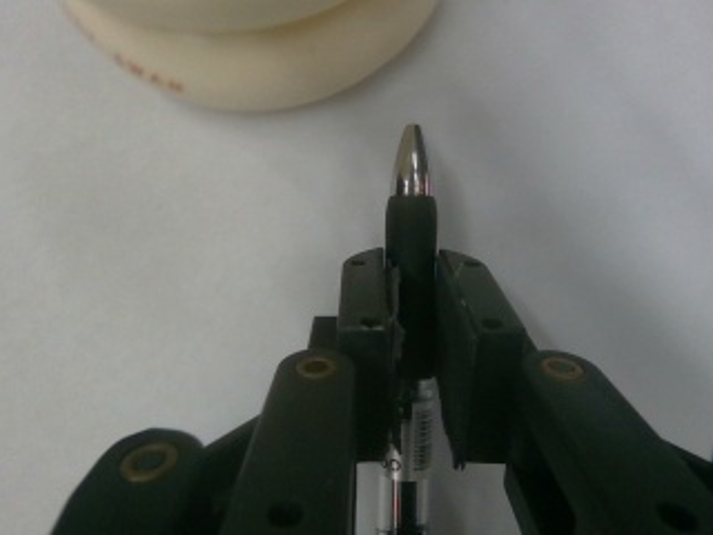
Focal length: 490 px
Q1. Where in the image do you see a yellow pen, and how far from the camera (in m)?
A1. Not in frame

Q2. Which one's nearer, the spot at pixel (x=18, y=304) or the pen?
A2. The pen

